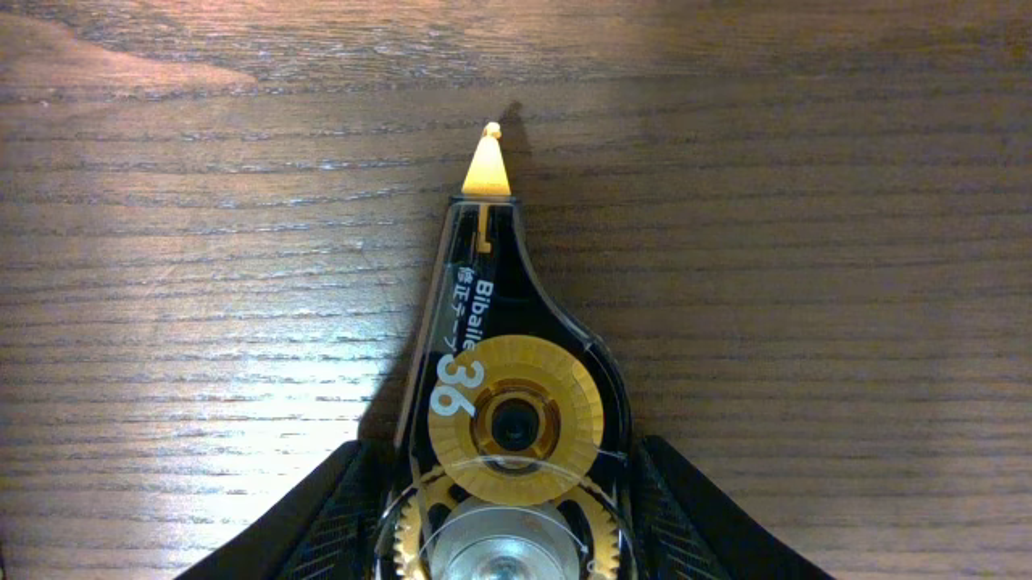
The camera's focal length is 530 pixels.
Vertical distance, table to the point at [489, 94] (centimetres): 0
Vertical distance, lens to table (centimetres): 10
